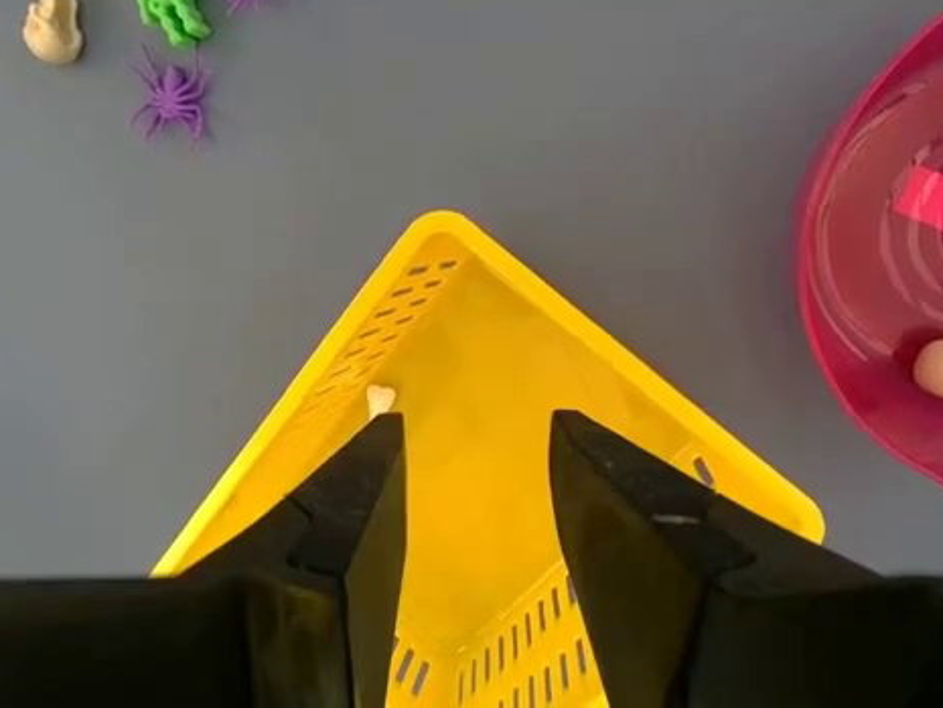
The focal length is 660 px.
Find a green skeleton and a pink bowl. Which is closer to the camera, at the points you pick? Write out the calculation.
Green skeleton: at (161, 17), depth ≈ 19.5 cm
Pink bowl: at (935, 171), depth ≈ 16.4 cm
Depths: 16.4 < 19.5
Answer: pink bowl
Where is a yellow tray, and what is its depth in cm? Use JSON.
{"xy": [459, 331], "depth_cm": 20.6}
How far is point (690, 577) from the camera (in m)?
0.063
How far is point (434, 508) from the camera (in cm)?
22.3
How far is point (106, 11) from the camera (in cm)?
20.9
